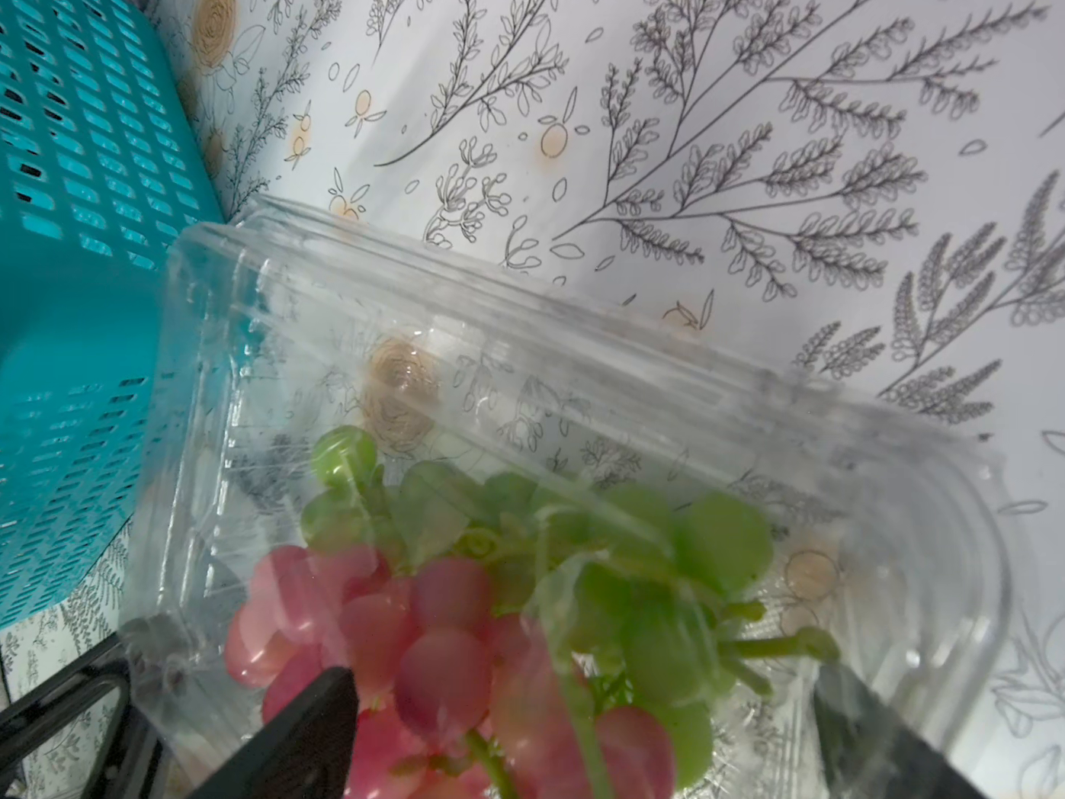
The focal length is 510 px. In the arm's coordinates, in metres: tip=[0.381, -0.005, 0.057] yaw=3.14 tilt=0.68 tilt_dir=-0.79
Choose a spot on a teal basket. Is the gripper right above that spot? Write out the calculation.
Teal basket: pixel (24, 168)
Spot straight below the gripper: (667, 609)
Offset right in the picture ≈ -0.182 m
Offset up in the picture ≈ 0.118 m
Picture right, in the arm's axes = (cos(yaw), sin(yaw)) = (cos(3.14), sin(3.14)) = (-1.000, 0.002)
Picture up, in the arm's axes = (-sin(yaw), cos(yaw)) = (-0.002, -1.000)
Move = offset right × picture right + offset up × picture up = -0.182 × (-1.000, 0.002) + 0.118 × (-0.002, -1.000) = (0.182, -0.118) m
New position = tip + move = (0.381, -0.005) + (0.182, -0.118) = (0.563, -0.123) m
Distance to move = √(0.182² + (-0.118)²) = 0.217 m
Lined up (within 0.02 m)? 0.217 ≥ 0.02, so no
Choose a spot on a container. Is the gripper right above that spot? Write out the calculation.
Container: pixel (425, 343)
Spot straight below the gripper: (667, 609)
Offset right in the picture ≈ -0.085 m
Offset up in the picture ≈ 0.070 m
Picture right, in the arm's axes = (cos(yaw), sin(yaw)) = (cos(3.14), sin(3.14)) = (-1.000, 0.002)
Picture up, in the arm's axes = (-sin(yaw), cos(yaw)) = (-0.002, -1.000)
Move = offset right × picture right + offset up × picture up = -0.085 × (-1.000, 0.002) + 0.070 × (-0.002, -1.000) = (0.085, -0.070) m
New position = tip + move = (0.381, -0.005) + (0.085, -0.070) = (0.466, -0.075) m
Distance to move = √(0.085² + (-0.070)²) = 0.110 m
Lined up (within 0.02 m)? 0.110 ≥ 0.02, so no
